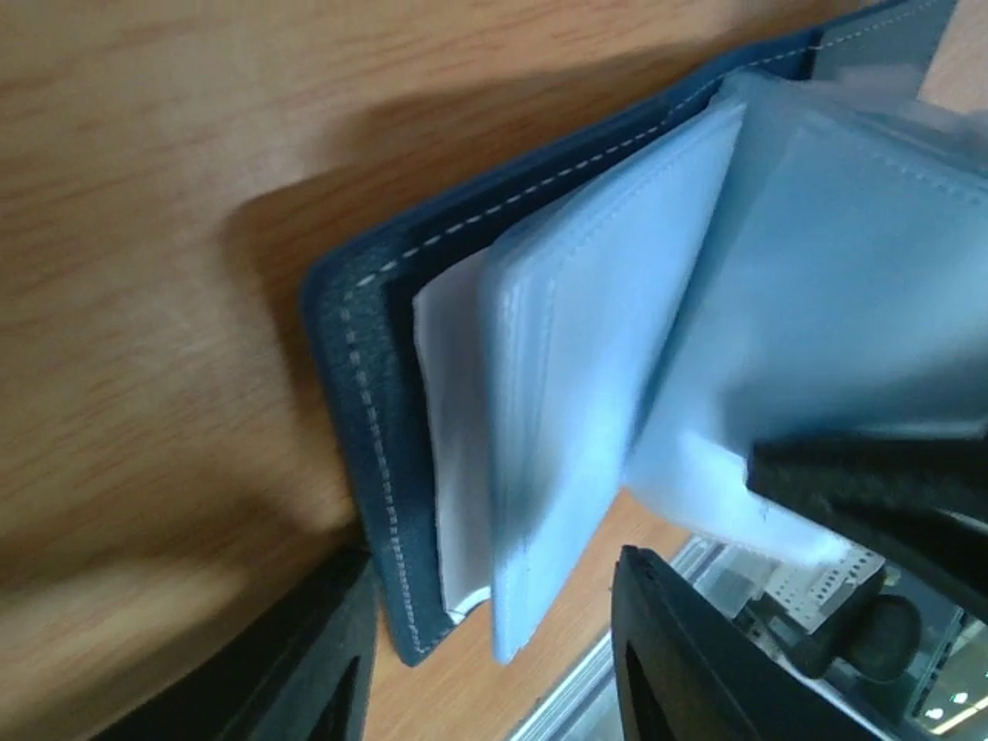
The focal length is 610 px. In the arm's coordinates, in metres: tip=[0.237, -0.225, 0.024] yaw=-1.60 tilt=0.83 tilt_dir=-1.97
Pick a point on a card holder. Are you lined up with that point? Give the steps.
Card holder: pixel (358, 294)
Going straight down, the gripper lands at: (493, 580)
Offset right in the picture ~ -0.009 m
Offset up in the picture ~ 0.053 m
Picture right, in the arm's axes = (cos(yaw), sin(yaw)) = (cos(-1.60), sin(-1.60)) = (-0.029, -1.000)
Picture up, in the arm's axes = (-sin(yaw), cos(yaw)) = (1.000, -0.029)
Move = offset right * picture right + offset up * picture up = -0.009 * (-0.029, -1.000) + 0.053 * (1.000, -0.029) = (0.053, 0.007) m
New position = tip + move = (0.237, -0.225) + (0.053, 0.007) = (0.290, -0.218) m
Distance to move = sqrt(0.053**2 + 0.007**2) = 0.053 m
Lined up (within 0.02 m)? 0.053 >= 0.02, so no
